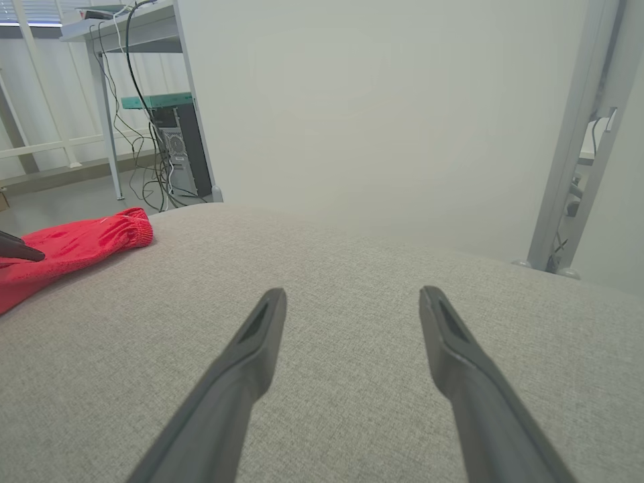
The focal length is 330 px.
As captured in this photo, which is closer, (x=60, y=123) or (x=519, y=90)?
(x=519, y=90)

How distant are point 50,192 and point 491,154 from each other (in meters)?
2.716

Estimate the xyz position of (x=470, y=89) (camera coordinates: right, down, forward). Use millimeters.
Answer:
(249, -255, 538)

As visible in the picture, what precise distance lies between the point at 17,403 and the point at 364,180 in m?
0.655

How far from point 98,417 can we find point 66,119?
2.862 meters

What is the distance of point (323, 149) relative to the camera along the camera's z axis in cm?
79.0

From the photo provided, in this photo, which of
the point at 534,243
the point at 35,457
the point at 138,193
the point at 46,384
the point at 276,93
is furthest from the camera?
the point at 138,193

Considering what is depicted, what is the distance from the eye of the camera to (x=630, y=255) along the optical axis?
1.581ft

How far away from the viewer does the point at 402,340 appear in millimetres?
233

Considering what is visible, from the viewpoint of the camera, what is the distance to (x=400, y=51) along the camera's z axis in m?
0.587

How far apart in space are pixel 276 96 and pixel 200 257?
0.588m

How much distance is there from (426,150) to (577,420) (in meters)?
0.536

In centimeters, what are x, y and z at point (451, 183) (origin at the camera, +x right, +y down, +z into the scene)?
(24.6, -11.0, 61.9)

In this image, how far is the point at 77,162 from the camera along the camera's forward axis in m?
2.472

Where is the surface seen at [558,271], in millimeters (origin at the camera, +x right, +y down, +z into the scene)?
(426, 55, 566)

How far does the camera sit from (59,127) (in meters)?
2.303

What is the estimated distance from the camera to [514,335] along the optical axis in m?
0.234

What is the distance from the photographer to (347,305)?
272 millimetres

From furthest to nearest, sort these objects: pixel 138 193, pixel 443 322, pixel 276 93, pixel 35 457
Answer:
1. pixel 138 193
2. pixel 276 93
3. pixel 35 457
4. pixel 443 322

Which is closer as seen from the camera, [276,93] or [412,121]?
[412,121]

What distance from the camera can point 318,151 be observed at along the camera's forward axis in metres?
0.802

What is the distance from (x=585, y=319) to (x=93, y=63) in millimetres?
2035

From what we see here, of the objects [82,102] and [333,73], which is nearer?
[333,73]
